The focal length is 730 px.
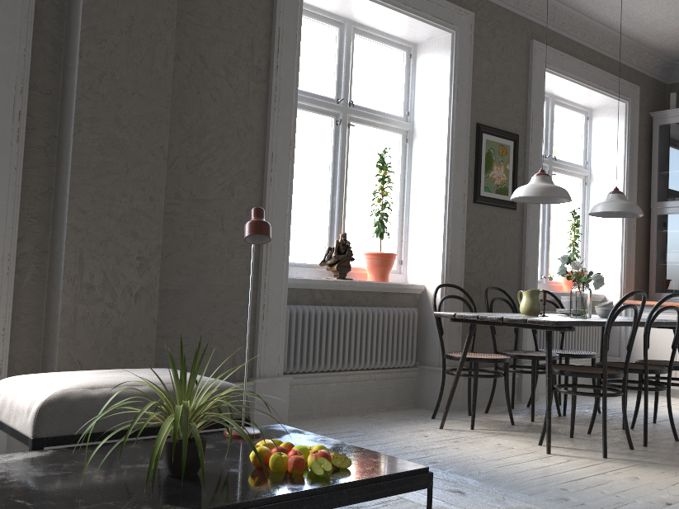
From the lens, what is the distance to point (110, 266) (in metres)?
3.54

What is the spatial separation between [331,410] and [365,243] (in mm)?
5329

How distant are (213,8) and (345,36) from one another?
1.33 metres

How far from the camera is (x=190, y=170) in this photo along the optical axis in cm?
402

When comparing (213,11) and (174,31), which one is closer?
(174,31)

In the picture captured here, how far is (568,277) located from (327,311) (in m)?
1.56

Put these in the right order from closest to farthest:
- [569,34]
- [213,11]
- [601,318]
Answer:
1. [213,11]
2. [601,318]
3. [569,34]

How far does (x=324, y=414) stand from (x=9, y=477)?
292cm

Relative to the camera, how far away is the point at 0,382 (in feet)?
9.40

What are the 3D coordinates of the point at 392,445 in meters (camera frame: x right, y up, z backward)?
(0.29, -1.05, -4.02)

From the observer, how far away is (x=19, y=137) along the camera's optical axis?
3.45 metres

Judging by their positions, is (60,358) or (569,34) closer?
(60,358)

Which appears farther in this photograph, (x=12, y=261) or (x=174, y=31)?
(x=174, y=31)

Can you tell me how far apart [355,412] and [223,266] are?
1.52m

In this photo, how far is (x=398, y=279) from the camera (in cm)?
551

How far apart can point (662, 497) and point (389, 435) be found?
163cm

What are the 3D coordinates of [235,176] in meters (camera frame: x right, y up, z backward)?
(-0.59, 0.45, -4.20)

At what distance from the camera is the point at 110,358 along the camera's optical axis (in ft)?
11.6

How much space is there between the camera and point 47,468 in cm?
218

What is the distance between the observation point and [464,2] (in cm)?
544

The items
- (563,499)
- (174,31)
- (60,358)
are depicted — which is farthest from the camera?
(174,31)

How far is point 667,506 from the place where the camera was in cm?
300

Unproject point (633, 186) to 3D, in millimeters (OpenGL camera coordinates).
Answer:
(2865, 660, -6964)
